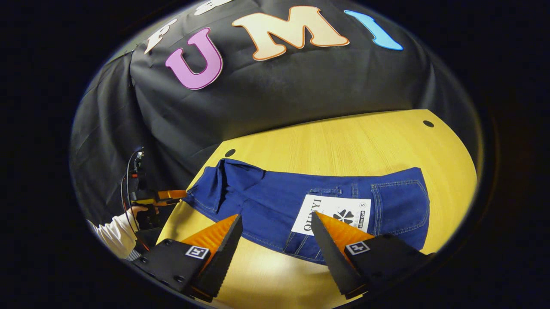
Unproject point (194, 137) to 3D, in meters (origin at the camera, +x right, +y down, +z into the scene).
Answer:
(-0.418, -0.119, 0.619)

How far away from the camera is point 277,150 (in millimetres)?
474

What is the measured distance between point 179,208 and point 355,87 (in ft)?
2.699

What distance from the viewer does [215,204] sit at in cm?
34.7

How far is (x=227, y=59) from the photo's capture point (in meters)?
0.340

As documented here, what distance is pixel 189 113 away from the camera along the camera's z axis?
0.509 metres

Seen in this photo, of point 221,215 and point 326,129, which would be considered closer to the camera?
point 221,215

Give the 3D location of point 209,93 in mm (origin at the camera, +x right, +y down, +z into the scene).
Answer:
(-258, -289, 445)

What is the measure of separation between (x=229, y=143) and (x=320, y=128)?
0.444m

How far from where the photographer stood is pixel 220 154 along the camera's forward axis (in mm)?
608

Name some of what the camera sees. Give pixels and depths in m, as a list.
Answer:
- yellow wooden table [352,141]: 0.373 m
- dark blue denim jeans [275,201]: 0.293 m

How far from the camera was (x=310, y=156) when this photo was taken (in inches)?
15.40

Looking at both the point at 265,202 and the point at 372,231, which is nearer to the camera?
the point at 372,231

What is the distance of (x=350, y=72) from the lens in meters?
0.334

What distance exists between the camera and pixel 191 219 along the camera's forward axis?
333mm

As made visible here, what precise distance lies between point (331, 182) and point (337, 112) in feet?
1.141

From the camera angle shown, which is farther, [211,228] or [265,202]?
[265,202]

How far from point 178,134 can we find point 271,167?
1.863 feet
